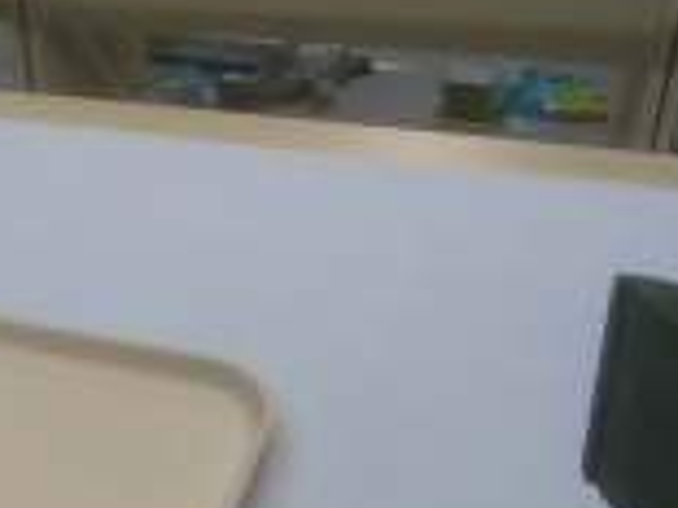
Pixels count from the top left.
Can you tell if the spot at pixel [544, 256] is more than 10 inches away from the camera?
yes
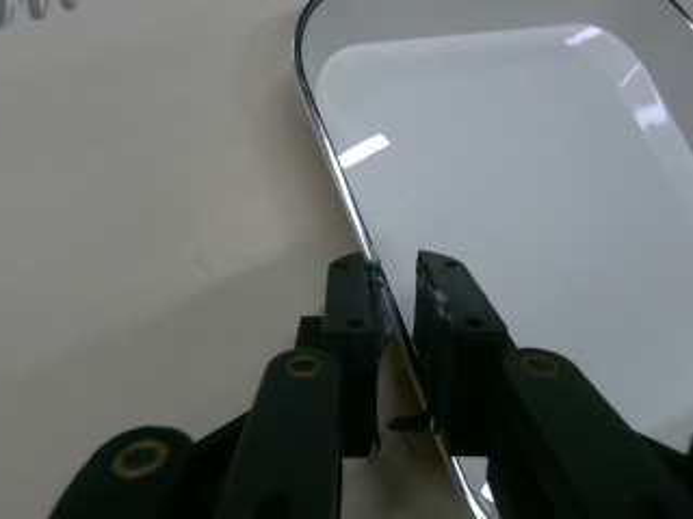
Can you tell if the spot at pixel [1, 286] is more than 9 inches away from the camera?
no
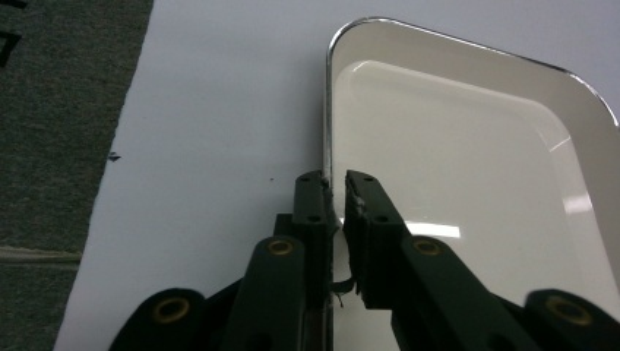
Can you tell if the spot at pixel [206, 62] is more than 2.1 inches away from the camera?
yes
